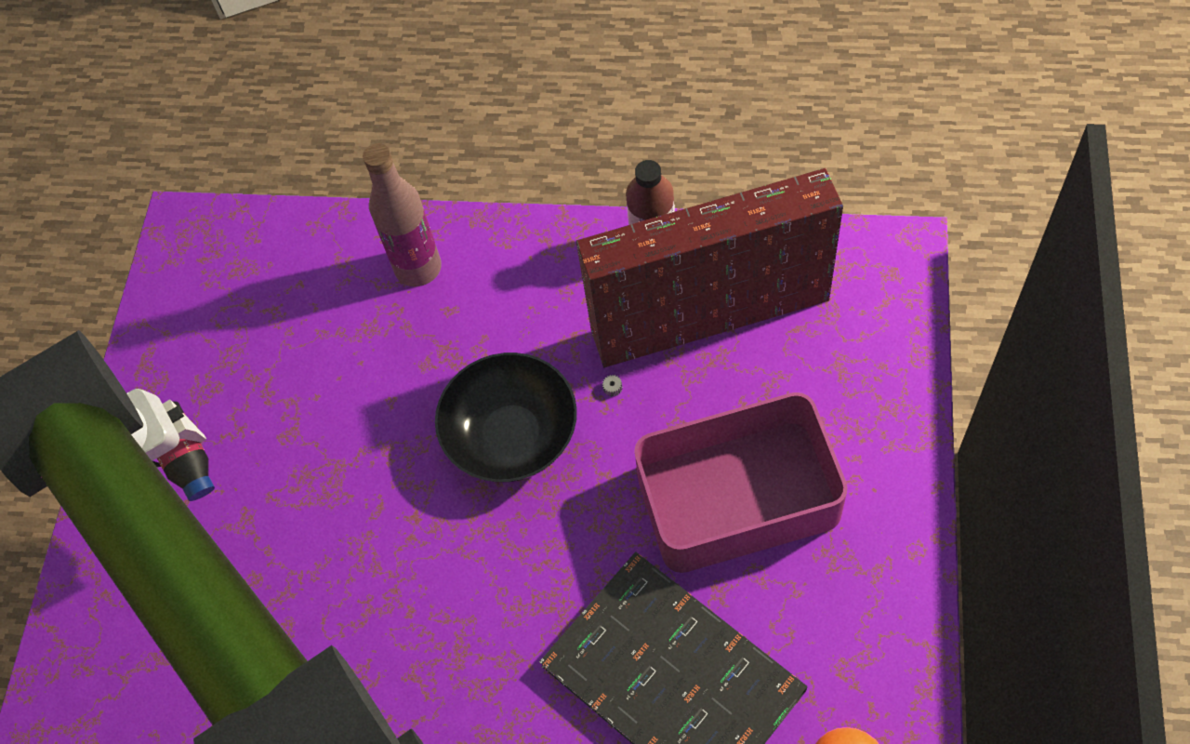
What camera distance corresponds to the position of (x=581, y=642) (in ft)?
4.647

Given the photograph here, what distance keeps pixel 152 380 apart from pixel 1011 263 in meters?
1.535

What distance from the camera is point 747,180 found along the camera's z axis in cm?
256.1

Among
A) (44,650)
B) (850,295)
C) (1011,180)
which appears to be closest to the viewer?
(44,650)

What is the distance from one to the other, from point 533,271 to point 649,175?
8.36 inches

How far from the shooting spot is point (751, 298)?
154.4 centimetres

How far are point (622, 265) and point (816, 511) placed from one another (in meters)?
0.330

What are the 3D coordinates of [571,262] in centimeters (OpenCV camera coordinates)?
(-2.9, -13.5, 165.8)

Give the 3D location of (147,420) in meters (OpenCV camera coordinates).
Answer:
(-0.424, 0.046, 1.271)

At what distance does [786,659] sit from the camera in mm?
1410

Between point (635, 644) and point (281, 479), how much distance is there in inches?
18.08

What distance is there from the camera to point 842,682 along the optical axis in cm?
139.5

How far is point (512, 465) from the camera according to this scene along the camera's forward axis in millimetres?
1532

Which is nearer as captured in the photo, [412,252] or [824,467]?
[824,467]

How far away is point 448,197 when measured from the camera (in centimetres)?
259.8

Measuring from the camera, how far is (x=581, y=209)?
1693 millimetres

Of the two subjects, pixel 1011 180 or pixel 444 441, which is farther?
pixel 1011 180
